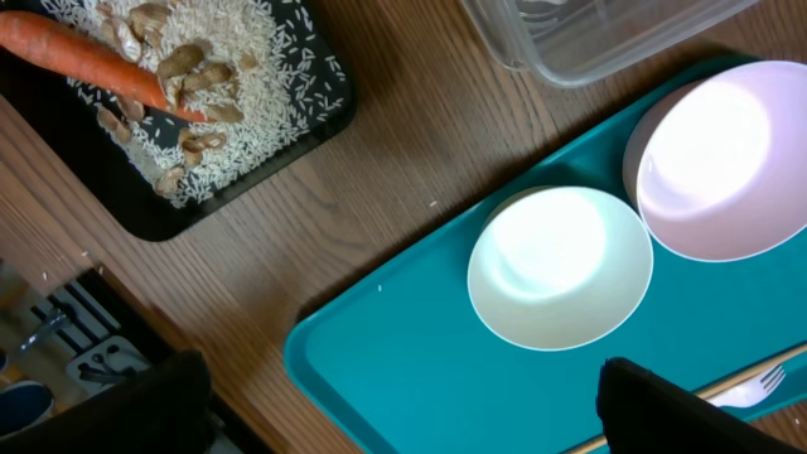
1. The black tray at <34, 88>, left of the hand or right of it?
left
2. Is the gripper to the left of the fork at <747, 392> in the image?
yes
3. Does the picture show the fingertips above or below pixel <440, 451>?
above
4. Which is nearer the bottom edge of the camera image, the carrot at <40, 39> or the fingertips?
the fingertips
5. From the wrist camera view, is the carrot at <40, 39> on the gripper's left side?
yes
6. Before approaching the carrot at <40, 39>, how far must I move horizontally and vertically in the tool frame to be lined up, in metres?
left by 0.219 m, up by 0.067 m
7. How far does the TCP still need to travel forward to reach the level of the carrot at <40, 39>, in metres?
0.198 m
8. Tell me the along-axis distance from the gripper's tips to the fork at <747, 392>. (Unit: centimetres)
18.1 cm
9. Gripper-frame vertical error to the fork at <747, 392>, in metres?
down by 0.208 m
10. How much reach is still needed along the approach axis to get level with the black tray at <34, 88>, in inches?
8.4 in
